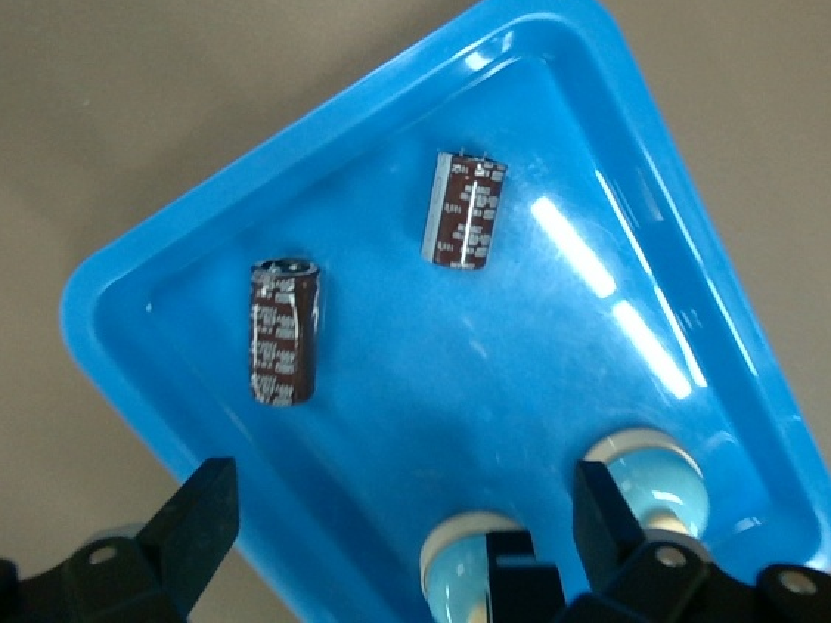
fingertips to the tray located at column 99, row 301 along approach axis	3in
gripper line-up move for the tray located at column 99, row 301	5in to the left, 2in up
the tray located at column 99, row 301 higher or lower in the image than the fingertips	higher
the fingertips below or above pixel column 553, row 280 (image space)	below
